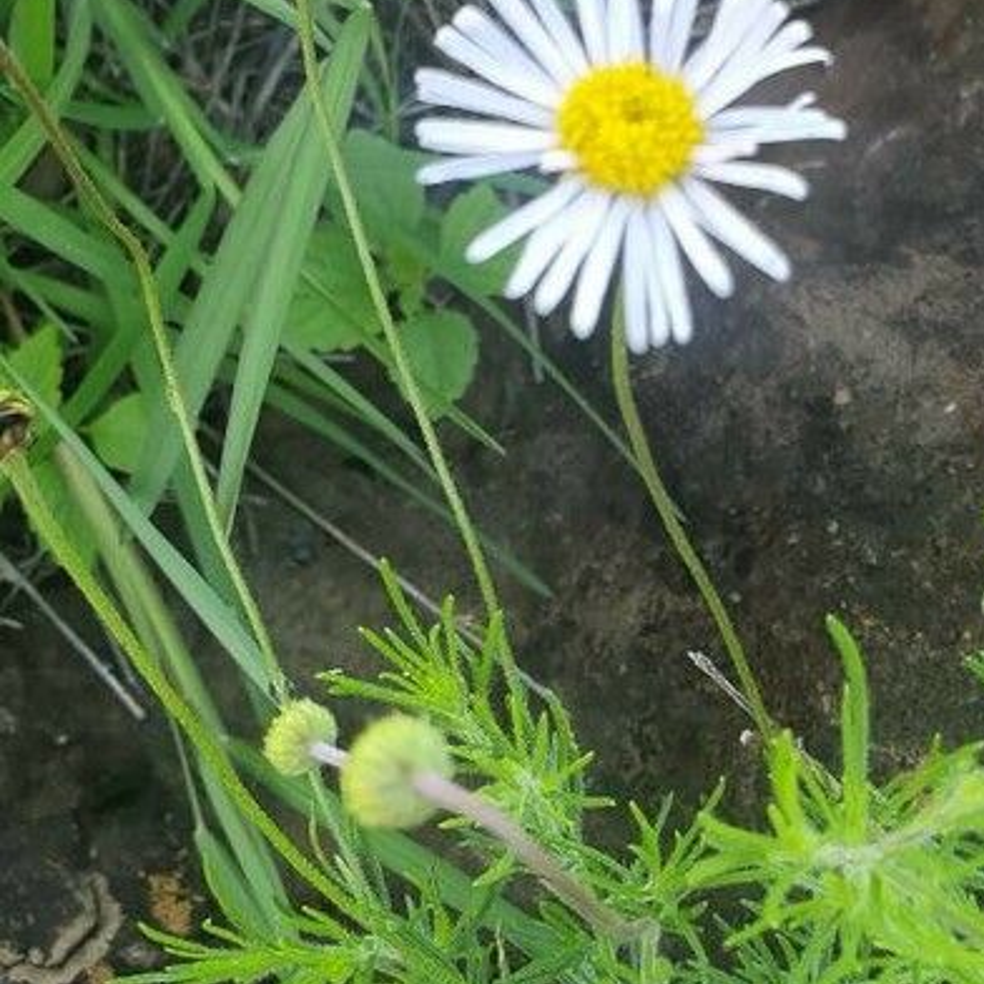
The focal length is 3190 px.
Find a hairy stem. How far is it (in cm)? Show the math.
Pixel: (679, 528)
Edge pixels: (618, 302), (769, 739)
Apparent size = sqrt((769 - 618)**2 + (739 - 302)**2) = 462 px
Real size ~ 7.7 cm
Depth = focal length * real size / apparent size = 3190 * 7.7 / 462 = 53.2 cm
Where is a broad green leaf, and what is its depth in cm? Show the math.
Pixel: (277, 282)
Edge pixels: (222, 513), (347, 26)
Apparent size = sqrt((347 - 222)**2 + (513 - 26)**2) = 503 px
Real size ~ 9.4 cm
Depth = focal length * real size / apparent size = 3190 * 9.4 / 503 = 59.6 cm
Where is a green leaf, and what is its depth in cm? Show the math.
Pixel: (244, 262)
Edge pixels: (139, 498), (355, 11)
Apparent size = sqrt((355 - 139)**2 + (498 - 11)**2) = 533 px
Real size ~ 10.2 cm
Depth = focal length * real size / apparent size = 3190 * 10.2 / 533 = 61.0 cm
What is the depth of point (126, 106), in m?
0.663
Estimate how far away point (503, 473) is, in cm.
65.2
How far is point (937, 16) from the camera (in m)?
0.649
